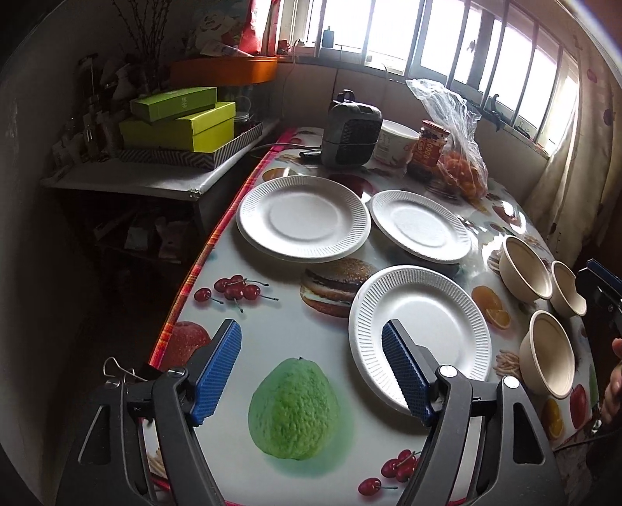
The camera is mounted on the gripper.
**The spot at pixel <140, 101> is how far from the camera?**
approx. 33 cm

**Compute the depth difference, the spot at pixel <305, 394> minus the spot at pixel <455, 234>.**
approx. -16 cm

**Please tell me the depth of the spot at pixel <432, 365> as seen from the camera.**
approx. 8 cm

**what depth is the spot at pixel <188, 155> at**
approx. 39 cm

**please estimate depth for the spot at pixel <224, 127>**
approx. 45 cm

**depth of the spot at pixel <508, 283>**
approx. 27 cm

